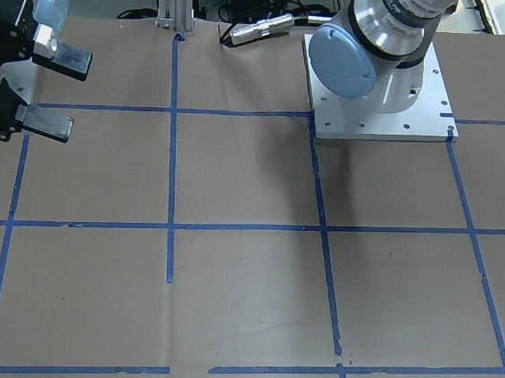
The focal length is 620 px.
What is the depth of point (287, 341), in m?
0.88
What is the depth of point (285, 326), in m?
0.89
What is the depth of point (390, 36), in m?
0.84
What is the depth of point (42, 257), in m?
0.94
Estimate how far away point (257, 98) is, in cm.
110.6
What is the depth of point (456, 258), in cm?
96.8
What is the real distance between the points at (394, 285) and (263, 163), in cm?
29.8
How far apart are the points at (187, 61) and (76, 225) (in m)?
0.41
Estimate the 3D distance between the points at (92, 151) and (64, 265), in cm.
22.0
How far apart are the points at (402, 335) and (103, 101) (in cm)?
64.2
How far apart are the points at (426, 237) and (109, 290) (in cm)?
50.2
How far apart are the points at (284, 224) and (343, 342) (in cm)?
21.6
